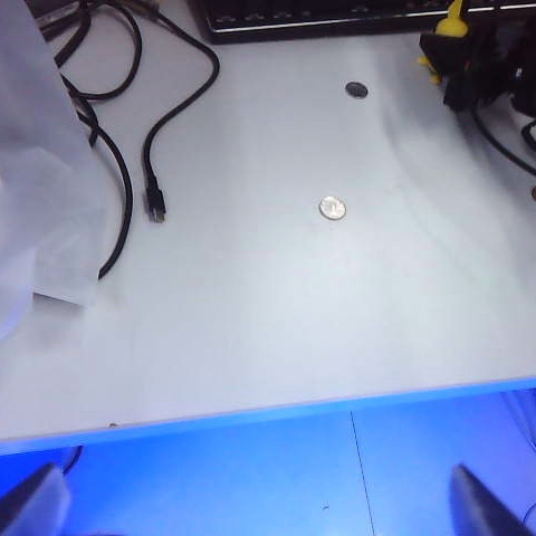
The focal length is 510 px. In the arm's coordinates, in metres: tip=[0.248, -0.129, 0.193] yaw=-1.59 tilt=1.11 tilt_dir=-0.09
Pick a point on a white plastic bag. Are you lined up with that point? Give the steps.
White plastic bag: pixel (19, 179)
Where the gripper would land if lowered vertically: below the image
Offset right in the image: about -0.137 m
Offset up in the image: about 0.179 m
Image right, in the arm's axes = (cos(yaw), sin(yaw)) = (cos(-1.59), sin(-1.59)) = (-0.019, -1.000)
Image up, in the arm's axes = (-sin(yaw), cos(yaw)) = (1.000, -0.019)
Move = offset right * image right + offset up * image up = -0.137 * (-0.019, -1.000) + 0.179 * (1.000, -0.019) = (0.182, 0.134) m
Target = tip + move = (0.248, -0.129) + (0.182, 0.134) = (0.430, 0.005) m
Length of the move = sqrt(0.182^2 + 0.134^2) = 0.226 m
Lined up (within 0.02 m)? 0.226 >= 0.02, so no
